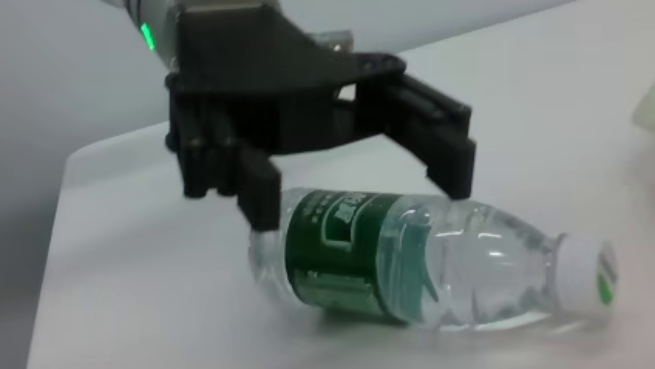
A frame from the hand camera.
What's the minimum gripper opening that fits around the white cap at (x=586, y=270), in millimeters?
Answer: ~27 mm
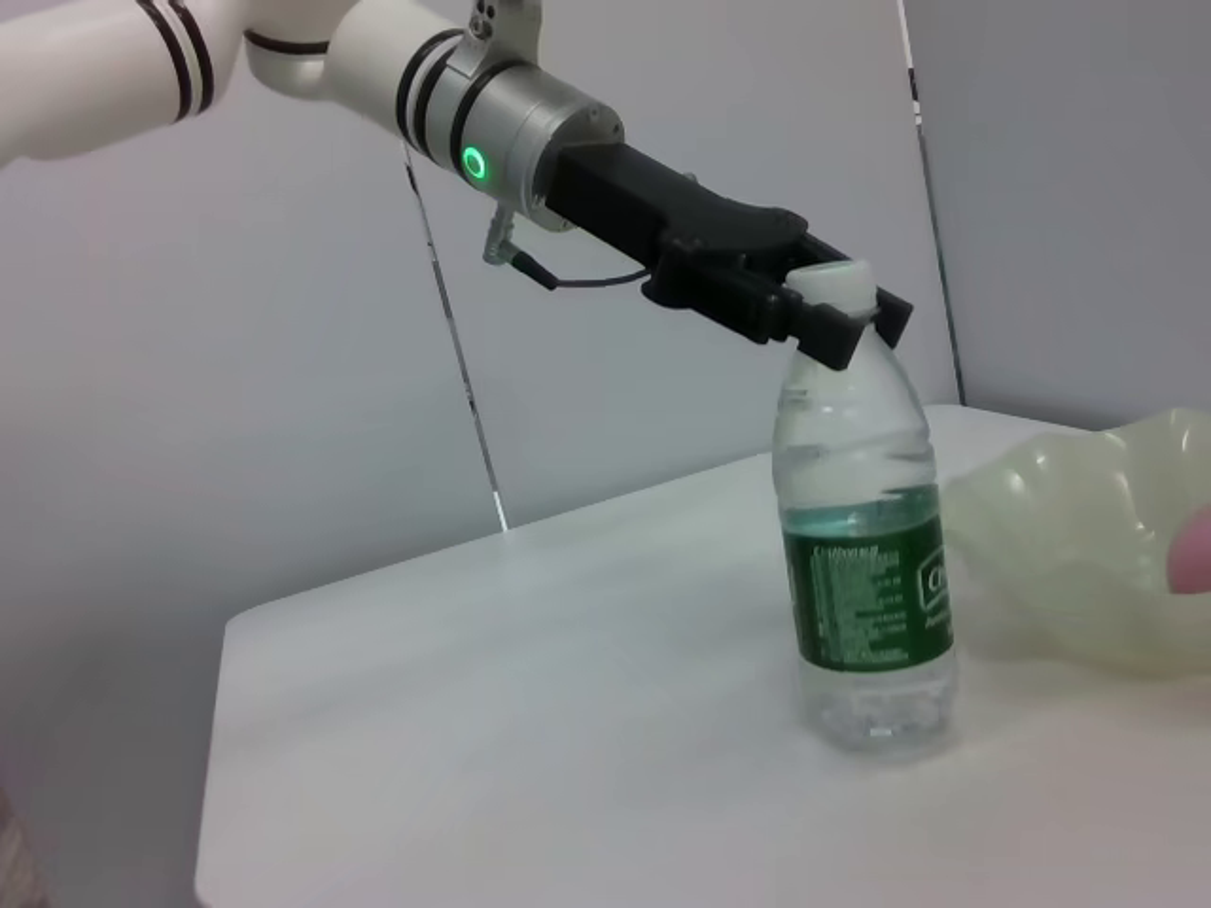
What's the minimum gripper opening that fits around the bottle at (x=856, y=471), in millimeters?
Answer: ~58 mm
